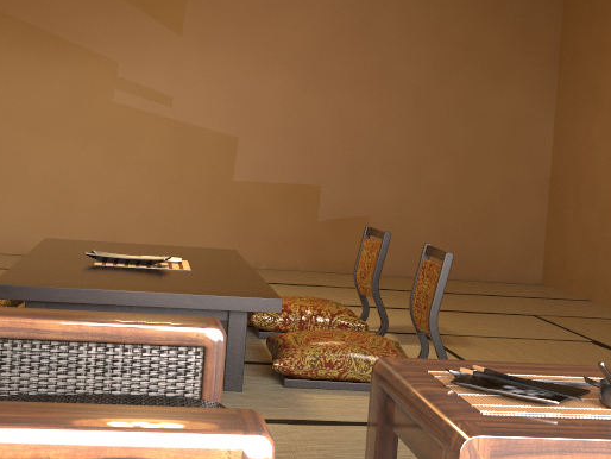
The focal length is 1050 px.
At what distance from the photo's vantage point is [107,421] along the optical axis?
1.20 m

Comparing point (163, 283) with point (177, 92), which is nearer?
point (163, 283)

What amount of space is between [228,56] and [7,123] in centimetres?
175

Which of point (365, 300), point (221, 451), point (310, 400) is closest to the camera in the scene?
point (221, 451)

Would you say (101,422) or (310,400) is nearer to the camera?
(101,422)

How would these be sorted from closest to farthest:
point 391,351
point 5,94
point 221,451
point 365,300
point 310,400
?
point 221,451
point 310,400
point 391,351
point 365,300
point 5,94

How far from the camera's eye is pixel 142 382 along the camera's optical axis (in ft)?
6.28

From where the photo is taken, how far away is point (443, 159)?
8509 mm

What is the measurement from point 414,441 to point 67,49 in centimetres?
689

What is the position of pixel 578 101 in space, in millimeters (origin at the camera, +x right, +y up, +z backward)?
(2135, 999, -8158)

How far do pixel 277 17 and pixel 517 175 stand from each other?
2.35 meters

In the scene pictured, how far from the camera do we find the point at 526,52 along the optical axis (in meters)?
8.55

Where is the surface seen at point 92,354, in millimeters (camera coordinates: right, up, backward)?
(-380, -223, -1900)

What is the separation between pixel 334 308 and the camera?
16.9 ft

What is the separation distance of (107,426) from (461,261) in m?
7.56

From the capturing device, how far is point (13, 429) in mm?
1151

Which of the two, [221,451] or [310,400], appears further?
[310,400]

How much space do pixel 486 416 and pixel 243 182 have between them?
6.88m

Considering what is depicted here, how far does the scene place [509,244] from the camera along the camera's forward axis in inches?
340

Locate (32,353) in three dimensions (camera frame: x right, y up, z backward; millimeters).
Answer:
(-481, -218, -1883)

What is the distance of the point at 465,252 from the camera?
859cm

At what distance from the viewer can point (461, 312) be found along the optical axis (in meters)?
6.55

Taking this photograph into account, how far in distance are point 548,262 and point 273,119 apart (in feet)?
8.28
